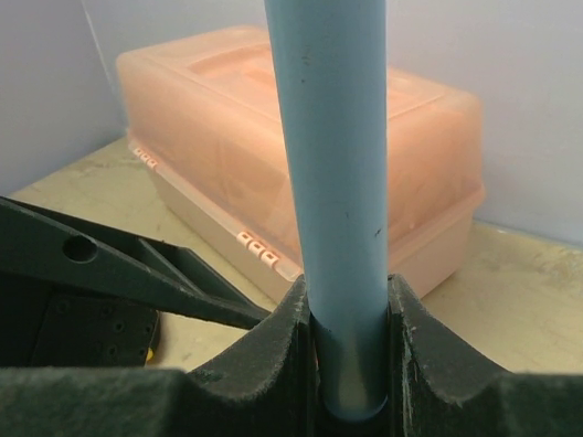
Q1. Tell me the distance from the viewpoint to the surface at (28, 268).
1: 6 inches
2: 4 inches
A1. 1

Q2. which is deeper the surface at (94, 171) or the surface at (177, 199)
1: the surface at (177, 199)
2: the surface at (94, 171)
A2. 2

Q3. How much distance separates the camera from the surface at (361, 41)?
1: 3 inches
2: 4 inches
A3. 1

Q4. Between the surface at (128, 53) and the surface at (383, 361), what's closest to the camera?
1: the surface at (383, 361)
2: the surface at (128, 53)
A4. 1

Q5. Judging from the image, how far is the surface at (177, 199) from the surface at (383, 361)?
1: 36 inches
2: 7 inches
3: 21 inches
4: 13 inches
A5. 3

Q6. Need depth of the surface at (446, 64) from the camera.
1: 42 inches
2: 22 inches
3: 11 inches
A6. 2

